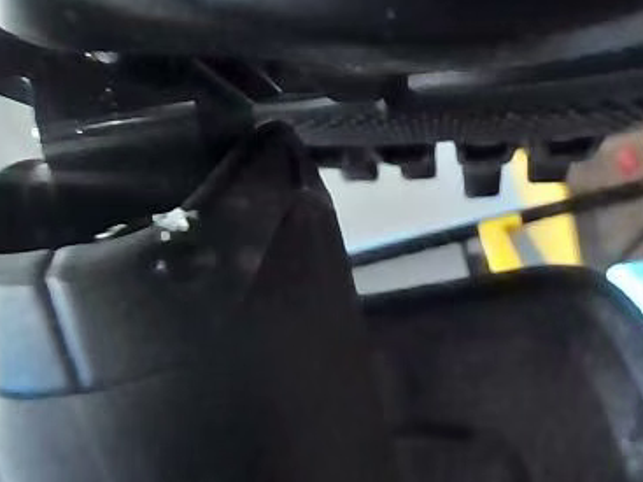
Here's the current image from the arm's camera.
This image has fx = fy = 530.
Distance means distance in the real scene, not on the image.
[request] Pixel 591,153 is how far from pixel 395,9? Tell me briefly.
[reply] The estimated distance from pixel 591,153 to pixel 395,9 is 0.066 meters.
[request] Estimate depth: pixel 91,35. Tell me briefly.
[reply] Looking through the camera, pixel 91,35 is about 0.060 meters away.
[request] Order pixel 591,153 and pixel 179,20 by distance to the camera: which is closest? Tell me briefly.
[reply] Depth-wise, of pixel 591,153 and pixel 179,20, the nearer is pixel 179,20.
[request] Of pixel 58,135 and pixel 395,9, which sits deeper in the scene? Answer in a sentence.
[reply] Checking pixel 58,135 against pixel 395,9, the farther from the camera turns out to be pixel 58,135.
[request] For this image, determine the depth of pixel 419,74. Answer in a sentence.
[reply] From the viewpoint of this photo, pixel 419,74 is 0.065 meters away.
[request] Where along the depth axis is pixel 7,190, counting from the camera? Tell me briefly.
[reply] The camera sees pixel 7,190 at a depth of 0.084 meters.
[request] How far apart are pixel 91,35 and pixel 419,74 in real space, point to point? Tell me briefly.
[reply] Pixel 91,35 and pixel 419,74 sit about 0.037 meters from each other.
